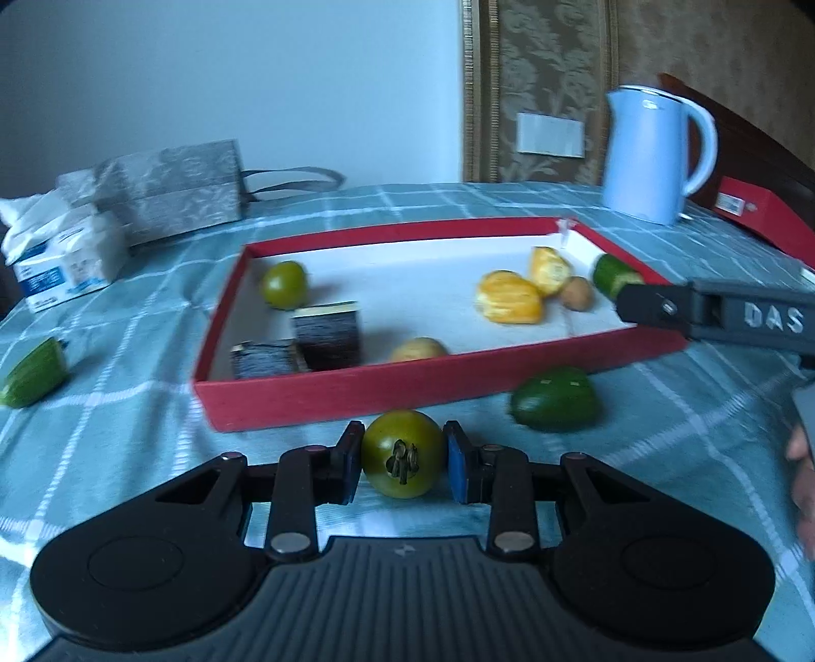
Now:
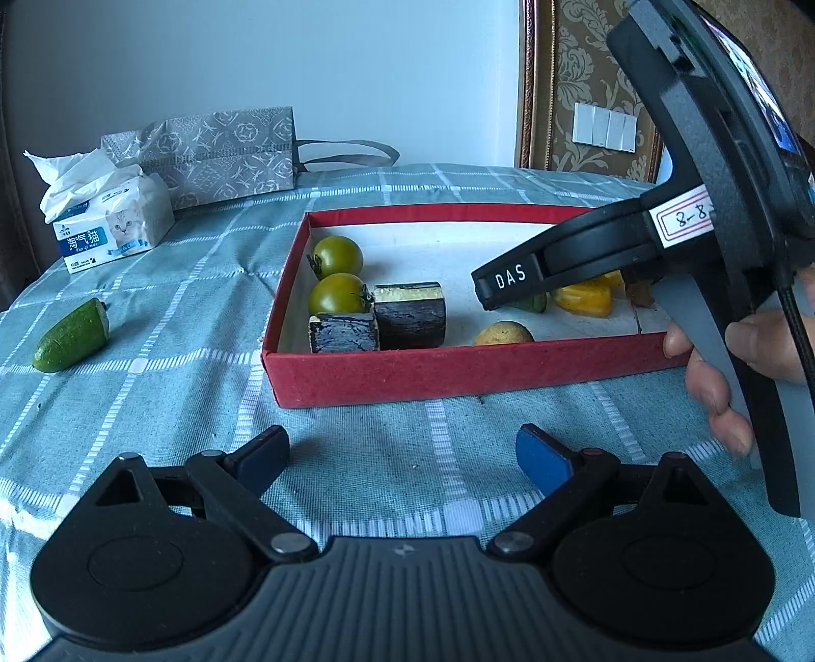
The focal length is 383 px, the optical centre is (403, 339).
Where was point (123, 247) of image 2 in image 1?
[80, 286]
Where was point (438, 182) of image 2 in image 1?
[381, 203]
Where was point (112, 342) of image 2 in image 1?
[70, 378]
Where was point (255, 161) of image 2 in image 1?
[202, 195]
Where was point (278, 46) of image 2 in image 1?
[226, 76]
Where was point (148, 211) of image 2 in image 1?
[103, 249]
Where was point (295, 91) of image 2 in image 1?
[243, 121]
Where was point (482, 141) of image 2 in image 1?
[428, 157]
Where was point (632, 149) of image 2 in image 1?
[579, 154]
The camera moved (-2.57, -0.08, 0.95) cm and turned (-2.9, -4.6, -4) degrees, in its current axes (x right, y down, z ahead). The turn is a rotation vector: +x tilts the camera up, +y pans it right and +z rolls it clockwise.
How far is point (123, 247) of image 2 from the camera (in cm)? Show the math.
Same point in image 1: (80, 286)
Lens distortion: too large to triangulate
Depth by eye: about 33.0 cm
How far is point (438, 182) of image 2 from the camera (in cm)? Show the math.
Same point in image 1: (381, 203)
Lens distortion: too large to triangulate
Depth by eye: about 50.5 cm
